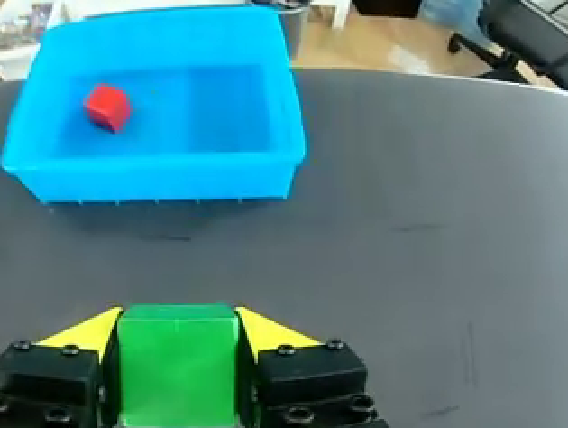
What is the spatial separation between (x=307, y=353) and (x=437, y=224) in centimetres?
26.4

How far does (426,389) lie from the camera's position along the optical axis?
0.877ft

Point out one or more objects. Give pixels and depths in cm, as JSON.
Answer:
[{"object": "red cube", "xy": [105, 107], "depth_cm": 29.6}, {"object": "green cube", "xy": [177, 371], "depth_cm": 10.3}, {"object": "blue plastic box", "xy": [146, 176], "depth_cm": 25.7}]

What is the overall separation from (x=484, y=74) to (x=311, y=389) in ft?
5.331

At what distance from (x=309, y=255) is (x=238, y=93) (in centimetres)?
17.0

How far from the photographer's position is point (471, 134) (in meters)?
0.376

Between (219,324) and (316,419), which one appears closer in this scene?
(316,419)

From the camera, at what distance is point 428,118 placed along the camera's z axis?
1.236ft

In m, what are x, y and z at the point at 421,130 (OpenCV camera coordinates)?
(0.143, -0.080, 0.367)

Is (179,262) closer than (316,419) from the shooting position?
No

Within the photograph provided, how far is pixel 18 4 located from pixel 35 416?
5.872 feet

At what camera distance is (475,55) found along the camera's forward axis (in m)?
1.536

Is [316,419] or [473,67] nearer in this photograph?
[316,419]

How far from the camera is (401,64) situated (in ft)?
4.660

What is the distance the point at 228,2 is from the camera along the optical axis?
4.220 ft

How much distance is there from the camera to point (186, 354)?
0.104 m

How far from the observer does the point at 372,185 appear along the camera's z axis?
333 mm

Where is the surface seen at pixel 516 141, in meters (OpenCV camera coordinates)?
(0.280, -0.073, 0.384)
